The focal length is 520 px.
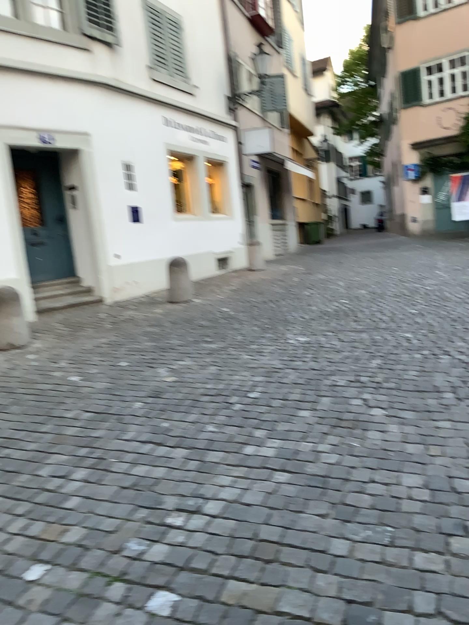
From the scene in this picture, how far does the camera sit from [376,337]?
4.80 metres

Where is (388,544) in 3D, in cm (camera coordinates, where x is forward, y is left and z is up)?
(198, -59, -91)

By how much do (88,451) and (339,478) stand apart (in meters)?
1.42

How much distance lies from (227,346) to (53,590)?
321cm

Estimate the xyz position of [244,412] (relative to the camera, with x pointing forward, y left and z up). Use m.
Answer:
(3.38, -0.07, -0.69)

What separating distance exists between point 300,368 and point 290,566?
230 cm

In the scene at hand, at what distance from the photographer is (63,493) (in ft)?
8.35

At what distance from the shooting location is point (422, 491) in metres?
2.31

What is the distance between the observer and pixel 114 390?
397 centimetres

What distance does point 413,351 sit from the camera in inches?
170

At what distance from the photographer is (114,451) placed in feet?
9.63

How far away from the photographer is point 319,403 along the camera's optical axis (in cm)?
343

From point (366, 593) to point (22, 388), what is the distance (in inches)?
127

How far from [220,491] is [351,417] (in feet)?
3.52

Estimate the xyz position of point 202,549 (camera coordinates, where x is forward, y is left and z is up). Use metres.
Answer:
(2.04, 0.12, -0.96)

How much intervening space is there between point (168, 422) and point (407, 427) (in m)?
1.45

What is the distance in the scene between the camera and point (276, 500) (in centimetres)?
233

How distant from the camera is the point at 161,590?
181cm
